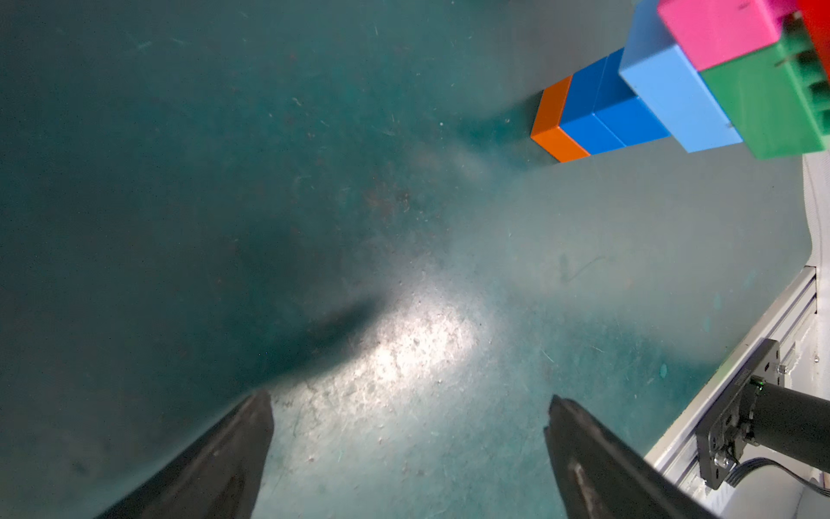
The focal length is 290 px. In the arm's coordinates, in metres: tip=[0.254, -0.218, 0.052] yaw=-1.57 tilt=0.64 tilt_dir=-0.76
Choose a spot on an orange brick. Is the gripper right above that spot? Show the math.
Orange brick: pixel (549, 136)
Going straight down, the gripper lands at: (370, 369)
Gap right in the image ≈ 0.100 m
Gap up in the image ≈ 0.109 m
Image right, in the arm's axes = (cos(yaw), sin(yaw)) = (cos(-1.57), sin(-1.57)) = (0.001, -1.000)
Image up, in the arm's axes = (-sin(yaw), cos(yaw)) = (1.000, 0.001)
Move = gap right × image right + gap up × image up = 0.100 × (0.001, -1.000) + 0.109 × (1.000, 0.001) = (0.109, -0.100) m
Goal = tip + move = (0.254, -0.218) + (0.109, -0.100) = (0.363, -0.318) m
Length of the move = √(0.109² + (-0.100)²) = 0.148 m
Lined up (within 0.02 m)? 0.148 ≥ 0.02, so no
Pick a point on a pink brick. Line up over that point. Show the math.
Pink brick: pixel (719, 29)
Going straight down, the gripper lands at: (370, 369)
Gap right in the image ≈ 0.074 m
Gap up in the image ≈ 0.110 m
Image right, in the arm's axes = (cos(yaw), sin(yaw)) = (cos(-1.57), sin(-1.57)) = (0.001, -1.000)
Image up, in the arm's axes = (-sin(yaw), cos(yaw)) = (1.000, 0.001)
Move = gap right × image right + gap up × image up = 0.074 × (0.001, -1.000) + 0.110 × (1.000, 0.001) = (0.110, -0.074) m
Goal = tip + move = (0.254, -0.218) + (0.110, -0.074) = (0.364, -0.292) m
Length of the move = √(0.110² + (-0.074)²) = 0.133 m
Lined up before moving (within 0.02 m)? 0.133 ≥ 0.02, so no
